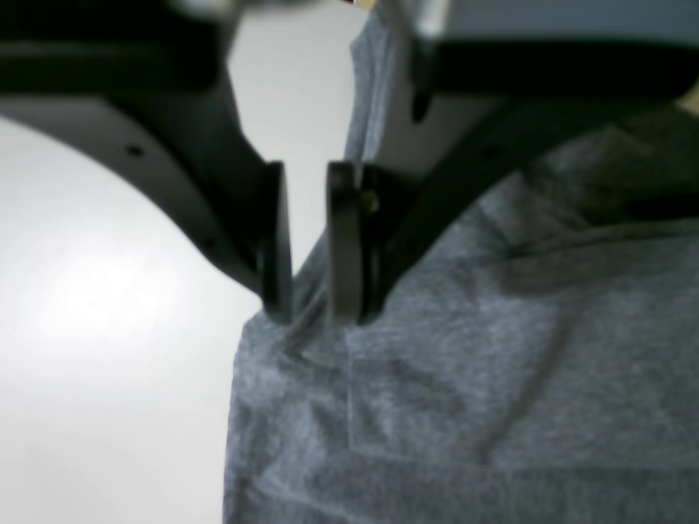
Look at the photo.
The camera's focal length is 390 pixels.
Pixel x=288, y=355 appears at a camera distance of 7.5 in.
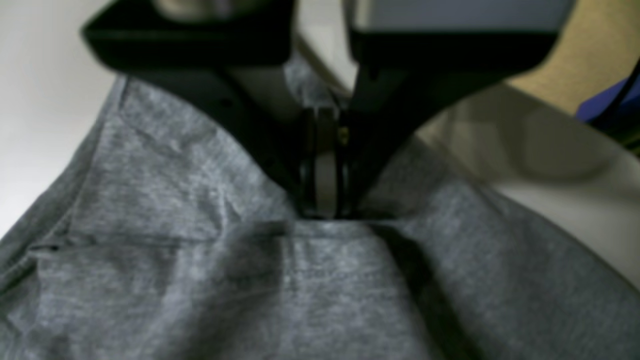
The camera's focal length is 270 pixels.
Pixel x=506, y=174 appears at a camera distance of 4.9 in.
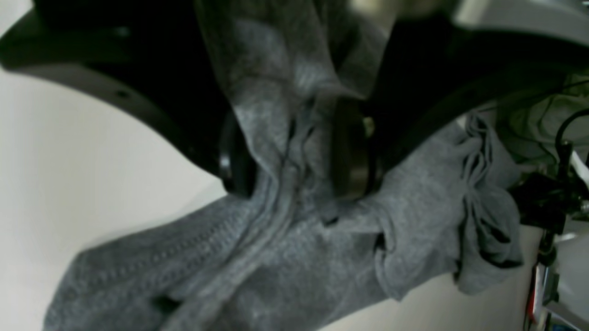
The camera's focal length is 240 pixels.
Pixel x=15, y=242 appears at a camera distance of 2.9 in.
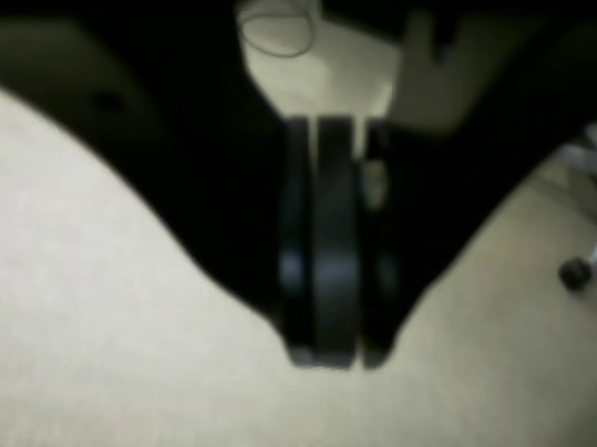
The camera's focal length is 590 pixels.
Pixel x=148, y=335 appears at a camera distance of 31.6 in.
